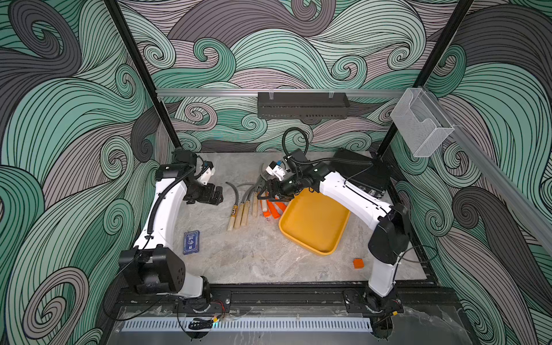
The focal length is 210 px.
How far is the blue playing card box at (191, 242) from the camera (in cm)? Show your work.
Physical size ≈ 9.4 cm
Edge pixels: (191, 230), (191, 253)
Size in pixels = 253 - 230 = 23 px
Distance = focal length × physical size / size in pixels = 210 × 9.4 / 23 = 85.8 cm
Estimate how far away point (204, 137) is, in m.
1.192
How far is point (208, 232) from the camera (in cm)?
92.9
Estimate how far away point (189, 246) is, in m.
0.863
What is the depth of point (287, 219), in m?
0.955
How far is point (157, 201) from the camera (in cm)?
47.4
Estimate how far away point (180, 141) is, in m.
1.212
